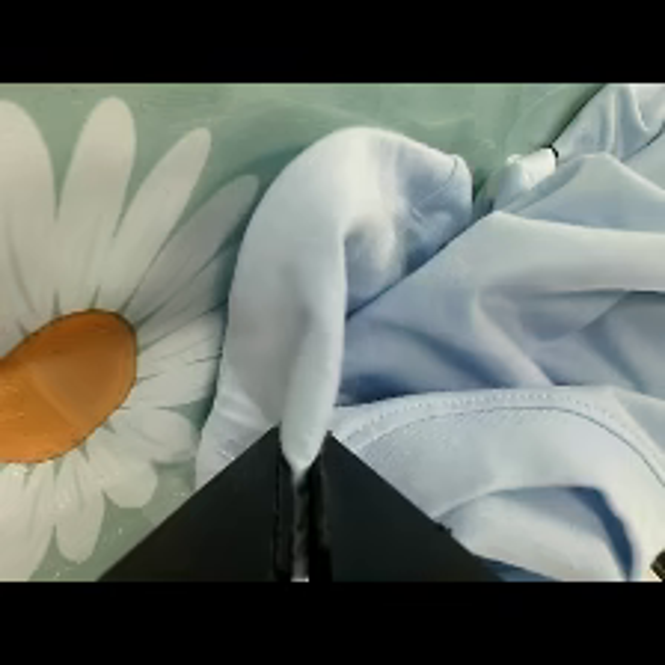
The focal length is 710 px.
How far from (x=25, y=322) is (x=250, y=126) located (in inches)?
2.49

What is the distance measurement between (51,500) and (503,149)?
196mm

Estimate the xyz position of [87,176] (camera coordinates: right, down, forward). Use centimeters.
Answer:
(-4.1, -3.1, 13.0)

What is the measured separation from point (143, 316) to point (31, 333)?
29 mm

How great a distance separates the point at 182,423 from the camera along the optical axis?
7.77 inches

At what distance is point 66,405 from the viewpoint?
15.8 cm

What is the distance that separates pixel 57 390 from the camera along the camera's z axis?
0.153 meters

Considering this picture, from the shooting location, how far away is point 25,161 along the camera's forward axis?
0.119 m

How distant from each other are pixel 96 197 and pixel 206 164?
2.7cm

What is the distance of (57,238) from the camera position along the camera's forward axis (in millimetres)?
133

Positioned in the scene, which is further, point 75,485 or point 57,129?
point 75,485

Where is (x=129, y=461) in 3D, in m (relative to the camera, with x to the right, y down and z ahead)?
(-0.047, 0.031, 0.187)

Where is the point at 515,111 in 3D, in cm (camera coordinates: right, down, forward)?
(7.3, -8.3, 25.4)

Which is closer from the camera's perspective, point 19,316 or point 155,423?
point 19,316

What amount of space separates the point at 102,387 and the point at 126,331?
15mm

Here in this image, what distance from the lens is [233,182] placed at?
16.2cm

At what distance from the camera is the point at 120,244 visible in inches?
5.72

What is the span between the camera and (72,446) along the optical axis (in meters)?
0.167

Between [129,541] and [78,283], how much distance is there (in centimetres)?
9.7

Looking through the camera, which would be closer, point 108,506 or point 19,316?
point 19,316

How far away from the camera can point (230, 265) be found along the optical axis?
0.580 feet
